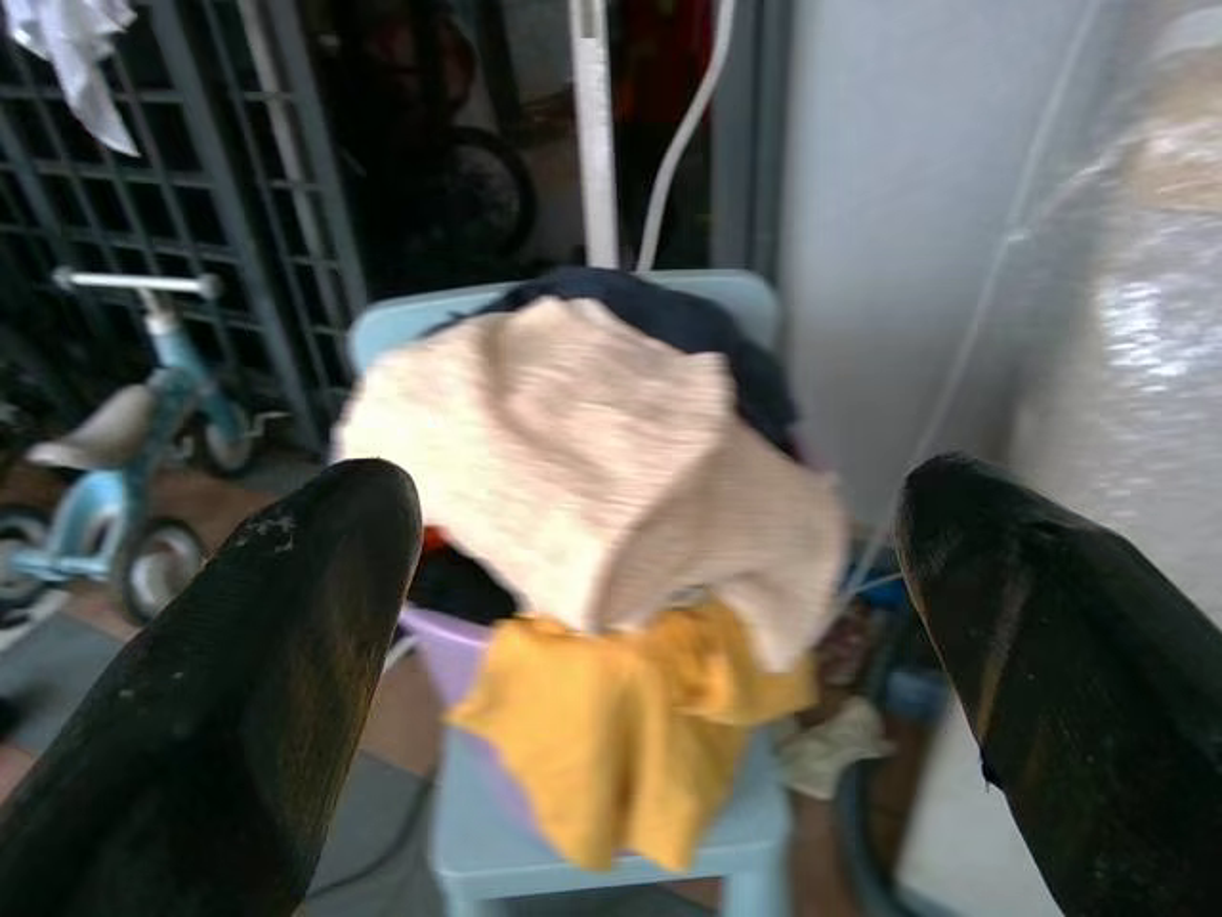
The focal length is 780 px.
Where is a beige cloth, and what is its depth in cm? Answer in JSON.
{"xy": [583, 453], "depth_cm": 36.5}
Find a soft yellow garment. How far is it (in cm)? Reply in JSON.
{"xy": [621, 730], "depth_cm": 40.4}
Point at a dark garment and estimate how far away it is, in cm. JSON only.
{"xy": [690, 323], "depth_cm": 46.9}
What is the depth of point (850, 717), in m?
1.003
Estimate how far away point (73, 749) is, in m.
0.056
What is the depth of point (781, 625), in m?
0.419
